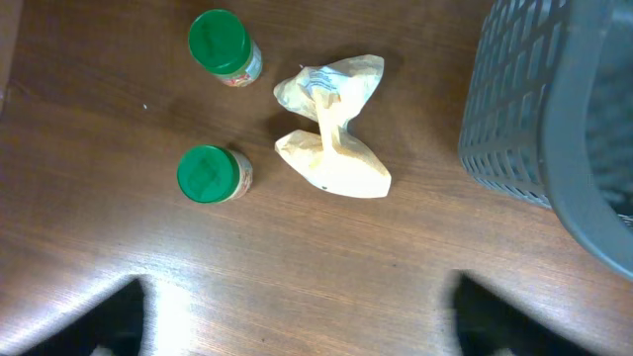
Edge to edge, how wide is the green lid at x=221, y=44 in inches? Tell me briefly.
About 2.7 in across.
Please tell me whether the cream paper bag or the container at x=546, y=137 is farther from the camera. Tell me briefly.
The more distant is the cream paper bag.
